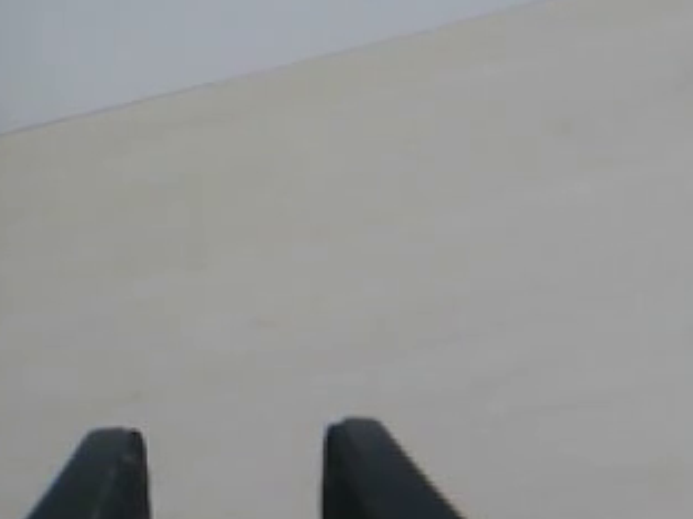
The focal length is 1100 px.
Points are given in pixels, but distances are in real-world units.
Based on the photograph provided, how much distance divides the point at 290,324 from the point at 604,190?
17.4 centimetres

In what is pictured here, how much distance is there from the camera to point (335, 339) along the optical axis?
1.723 feet

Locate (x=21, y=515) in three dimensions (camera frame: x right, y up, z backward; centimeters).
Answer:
(-14.2, -11.2, -47.5)

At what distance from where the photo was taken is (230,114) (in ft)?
2.152

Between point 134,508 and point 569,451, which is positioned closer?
point 134,508

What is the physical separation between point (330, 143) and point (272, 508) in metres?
0.236

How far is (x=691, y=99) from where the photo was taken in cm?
61.6

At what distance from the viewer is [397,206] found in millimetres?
584

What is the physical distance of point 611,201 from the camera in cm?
56.9

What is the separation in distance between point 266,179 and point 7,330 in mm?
164

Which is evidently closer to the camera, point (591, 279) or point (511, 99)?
point (591, 279)

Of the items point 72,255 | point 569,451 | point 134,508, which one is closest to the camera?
point 134,508

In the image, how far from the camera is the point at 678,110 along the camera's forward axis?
2.006ft

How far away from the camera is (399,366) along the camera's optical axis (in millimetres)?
510

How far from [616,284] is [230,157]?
226 mm

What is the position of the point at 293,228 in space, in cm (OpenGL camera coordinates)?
(-2.8, 1.6, -58.1)

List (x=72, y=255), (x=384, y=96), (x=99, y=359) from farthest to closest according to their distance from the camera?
(x=384, y=96)
(x=72, y=255)
(x=99, y=359)

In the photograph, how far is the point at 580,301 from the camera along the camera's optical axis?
525 millimetres

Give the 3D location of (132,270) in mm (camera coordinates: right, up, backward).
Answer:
(-112, -6, -572)

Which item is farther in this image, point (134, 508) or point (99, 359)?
point (99, 359)

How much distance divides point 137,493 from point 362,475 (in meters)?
0.021

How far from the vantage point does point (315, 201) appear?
0.594 meters

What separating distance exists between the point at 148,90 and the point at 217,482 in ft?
0.916
